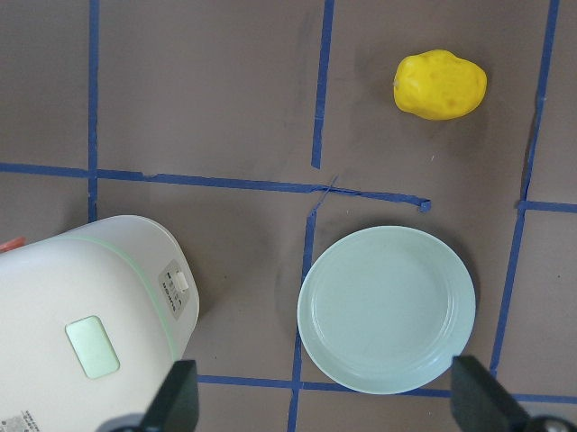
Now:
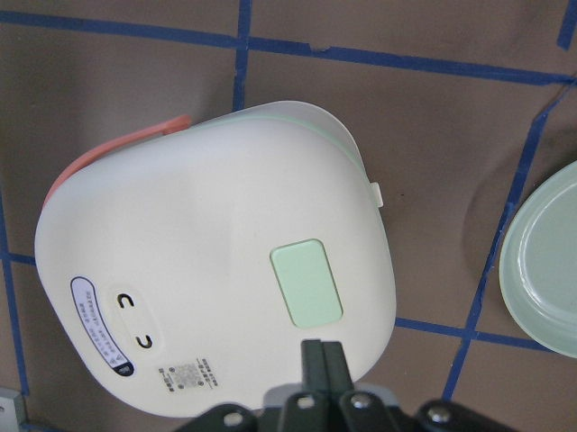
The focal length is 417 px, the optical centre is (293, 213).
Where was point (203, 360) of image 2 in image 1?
[26, 412]
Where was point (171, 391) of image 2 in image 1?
out of view
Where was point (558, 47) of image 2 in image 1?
[313, 167]
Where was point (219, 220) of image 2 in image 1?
[28, 308]
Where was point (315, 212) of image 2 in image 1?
[92, 298]
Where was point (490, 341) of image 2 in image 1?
[314, 389]
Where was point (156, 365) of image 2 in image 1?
out of view
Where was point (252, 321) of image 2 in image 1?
[58, 378]
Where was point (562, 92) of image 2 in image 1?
[322, 196]
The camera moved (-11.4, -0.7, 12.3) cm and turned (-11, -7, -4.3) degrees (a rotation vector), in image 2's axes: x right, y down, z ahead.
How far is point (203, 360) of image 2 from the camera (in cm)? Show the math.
Same point in image 1: (26, 412)
Lens distortion: small
Corrected for the turn = (26, 412) rotated by (11, 7, 4.3) degrees = (97, 296)
Shift in x = 97 − 203 = -106 px
Pixels from centre = 97 − 293 = -196 px
Depth = (focal length × move right − pixels from centre × move ahead) / shift = (417 × (-11.4) − (-196) × 12.3) / (-106) = (-4753.8 − (-2410.8)) / (-106) = -2343 / (-106) = 22.1 cm
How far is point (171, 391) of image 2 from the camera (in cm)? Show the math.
Same point in image 1: out of view, so can't triangulate
Estimated depth ≈ 22.7 cm
